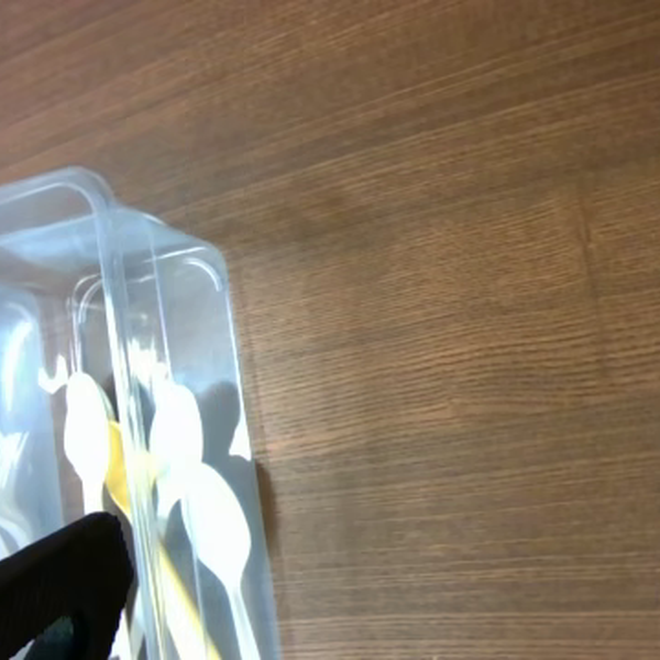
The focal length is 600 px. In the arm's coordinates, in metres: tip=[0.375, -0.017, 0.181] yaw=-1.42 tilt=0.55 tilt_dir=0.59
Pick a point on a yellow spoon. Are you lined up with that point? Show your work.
Yellow spoon: at (186, 624)
Going straight down, the gripper lands at: (517, 427)
Gap right in the image: about -0.175 m
Gap up in the image: about -0.110 m
Image right, in the arm's axes = (cos(yaw), sin(yaw)) = (cos(-1.42), sin(-1.42)) = (0.150, -0.989)
Image up, in the arm's axes = (-sin(yaw), cos(yaw)) = (0.989, 0.150)
Move = gap right * image right + gap up * image up = -0.175 * (0.150, -0.989) + (-0.110) * (0.989, 0.150) = (-0.135, 0.157) m
Goal = tip + move = (0.375, -0.017) + (-0.135, 0.157) = (0.240, 0.140) m
Length of the move = sqrt((-0.135)^2 + 0.157^2) = 0.207 m
Lined up (within 0.02 m)? 0.207 >= 0.02, so no
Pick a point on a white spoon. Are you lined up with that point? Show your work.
White spoon: at (213, 514)
Going straight down, the gripper lands at: (517, 427)
Gap right in the image: about -0.154 m
Gap up in the image: about -0.048 m
Image right, in the arm's axes = (cos(yaw), sin(yaw)) = (cos(-1.42), sin(-1.42)) = (0.150, -0.989)
Image up, in the arm's axes = (-sin(yaw), cos(yaw)) = (0.989, 0.150)
Move = gap right * image right + gap up * image up = -0.154 * (0.150, -0.989) + (-0.048) * (0.989, 0.150) = (-0.071, 0.145) m
Goal = tip + move = (0.375, -0.017) + (-0.071, 0.145) = (0.304, 0.128) m
Length of the move = sqrt((-0.071)^2 + 0.145^2) = 0.161 m
Lined up (within 0.02 m)? 0.161 >= 0.02, so no
